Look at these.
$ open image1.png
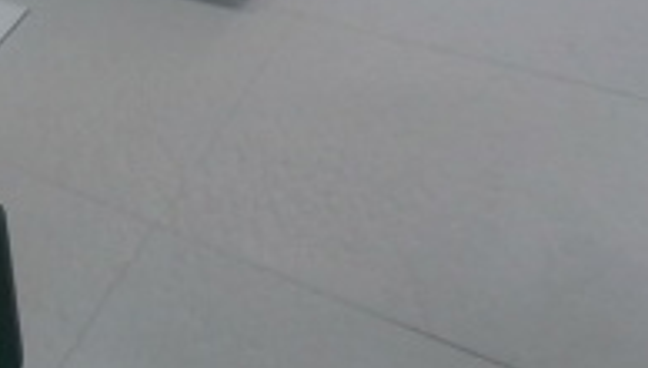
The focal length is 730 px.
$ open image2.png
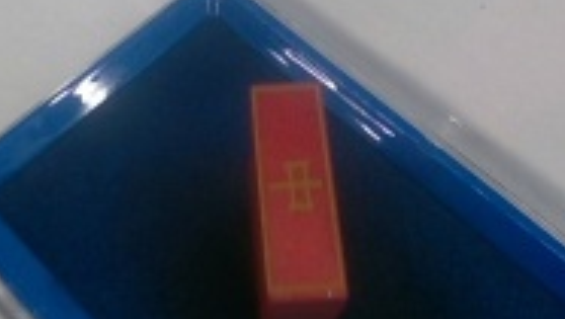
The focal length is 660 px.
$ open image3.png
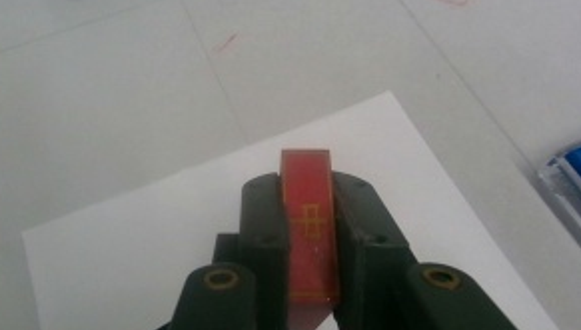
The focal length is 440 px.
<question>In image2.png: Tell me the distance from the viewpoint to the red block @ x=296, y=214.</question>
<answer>8.8 cm</answer>
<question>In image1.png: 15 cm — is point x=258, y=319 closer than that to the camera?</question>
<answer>no</answer>
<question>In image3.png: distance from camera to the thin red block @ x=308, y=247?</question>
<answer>8.8 cm</answer>
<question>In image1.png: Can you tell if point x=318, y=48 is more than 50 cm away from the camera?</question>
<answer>no</answer>
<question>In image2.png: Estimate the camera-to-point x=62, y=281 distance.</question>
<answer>12.5 cm</answer>
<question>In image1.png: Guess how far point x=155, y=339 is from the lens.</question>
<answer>19.4 cm</answer>
